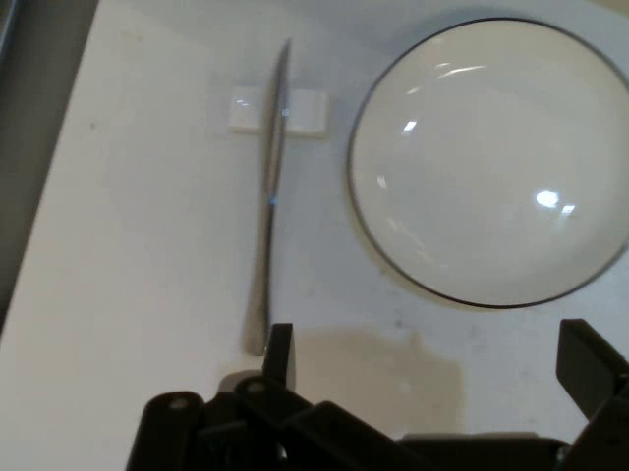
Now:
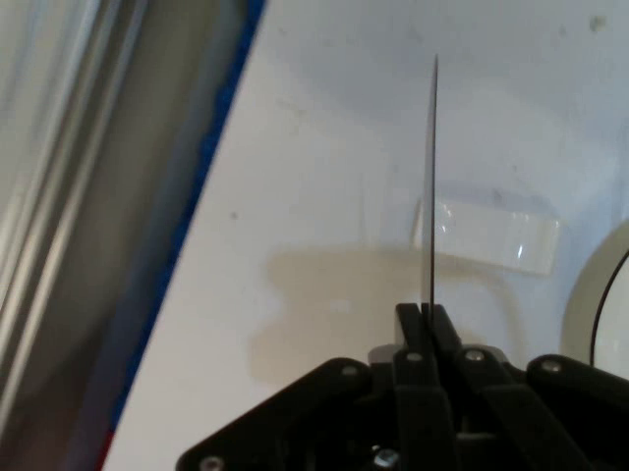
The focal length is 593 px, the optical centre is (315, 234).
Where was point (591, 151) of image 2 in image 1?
[348, 43]
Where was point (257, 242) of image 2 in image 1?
[112, 144]
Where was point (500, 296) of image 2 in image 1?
[296, 158]
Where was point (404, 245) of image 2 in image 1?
[225, 131]
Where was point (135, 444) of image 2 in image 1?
[22, 325]
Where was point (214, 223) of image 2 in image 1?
[77, 134]
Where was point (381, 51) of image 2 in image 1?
out of view
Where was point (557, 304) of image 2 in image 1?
[335, 158]
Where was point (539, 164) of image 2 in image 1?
[314, 57]
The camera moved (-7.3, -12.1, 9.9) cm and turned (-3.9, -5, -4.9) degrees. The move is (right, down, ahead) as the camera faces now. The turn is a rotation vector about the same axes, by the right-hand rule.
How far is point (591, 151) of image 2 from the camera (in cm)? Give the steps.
Same point in image 1: (348, 43)
Lens distortion: small
Without the rotation = (348, 43) rotated by (3.9, 5, 4.9) degrees = (420, 1)
Disparity in x = 420 − 591 = -171 px
Pixels from centre = 420 − 315 = 105 px
Depth = (focal length × move right − pixels from centre × move ahead) ÷ disparity = (593 × (-7.3) − 105 × 9.9) ÷ (-171) = (-4328.9 − 1039.5) ÷ (-171) = -5368.4 ÷ (-171) = 31.4 cm
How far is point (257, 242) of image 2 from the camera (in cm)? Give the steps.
Same point in image 1: (112, 144)
Lens distortion: small
Without the rotation = (112, 144) rotated by (3.9, 5, 4.9) degrees = (176, 90)
Disparity in y = 90 − 242 = -152 px
Pixels from centre = 90 − 234 = -144 px
Depth = (focal length × move down − pixels from centre × move ahead) ÷ disparity = (593 × (-12.1) − (-144) × 9.9) ÷ (-152) = (-7175.3 − (-1425.6)) ÷ (-152) = -5749.7 ÷ (-152) = 37.8 cm
